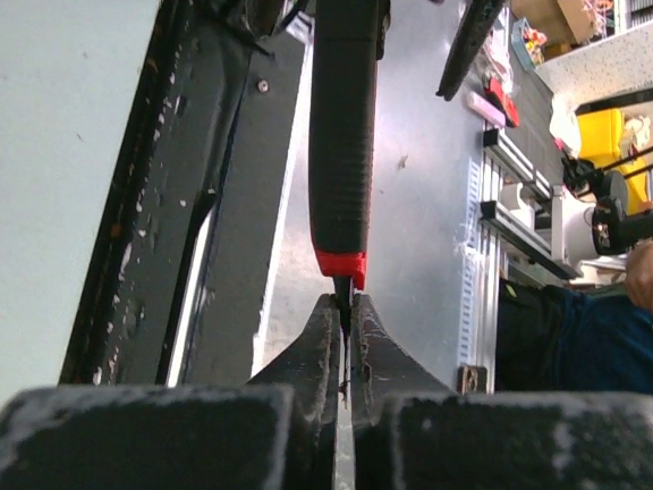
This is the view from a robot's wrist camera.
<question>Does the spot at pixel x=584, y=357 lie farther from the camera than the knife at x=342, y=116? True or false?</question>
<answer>True.</answer>
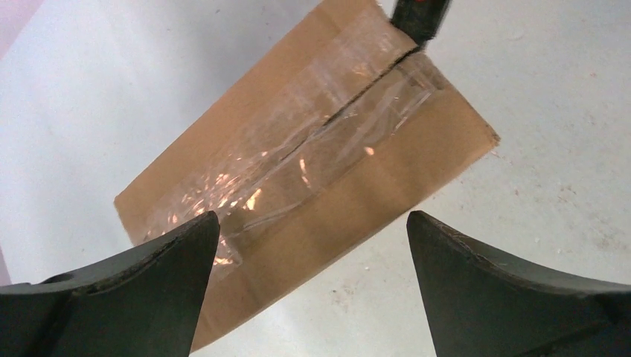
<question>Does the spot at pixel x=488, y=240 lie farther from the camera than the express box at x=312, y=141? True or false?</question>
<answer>True.</answer>
